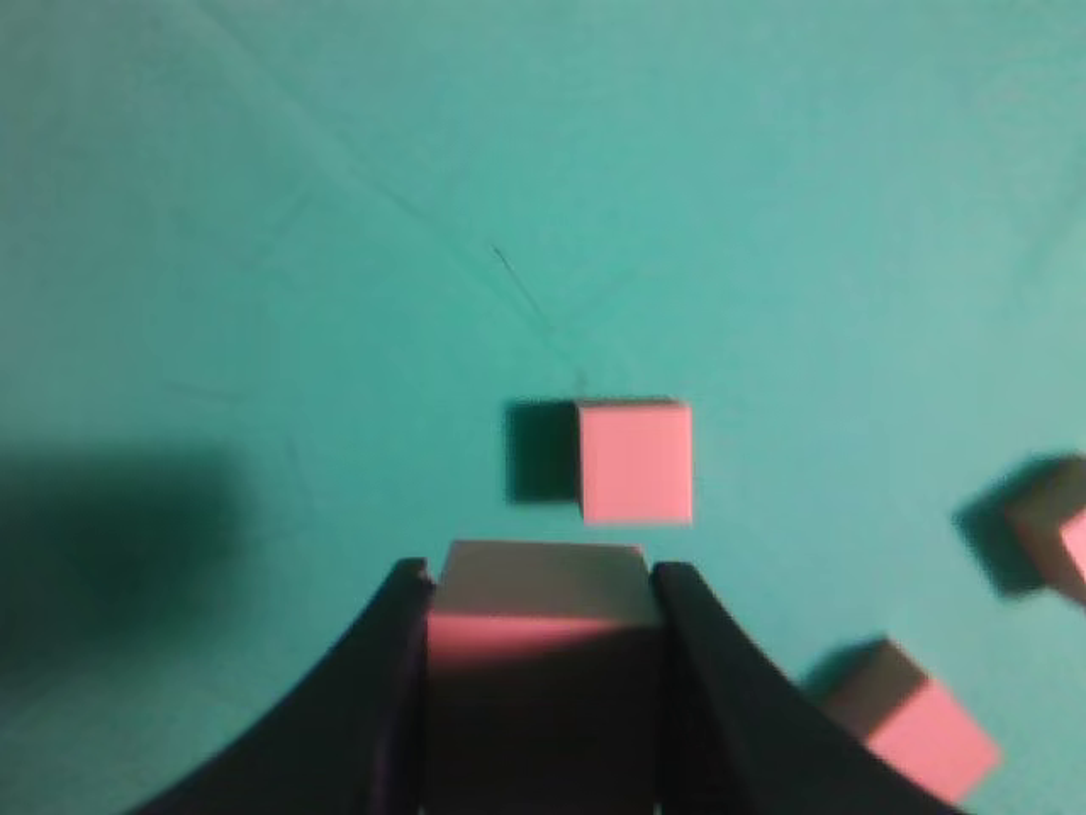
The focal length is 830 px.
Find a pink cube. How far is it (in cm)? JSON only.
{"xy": [635, 442], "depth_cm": 23.3}
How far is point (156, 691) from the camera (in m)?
0.259
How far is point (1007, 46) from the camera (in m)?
0.265
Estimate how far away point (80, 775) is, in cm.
26.0
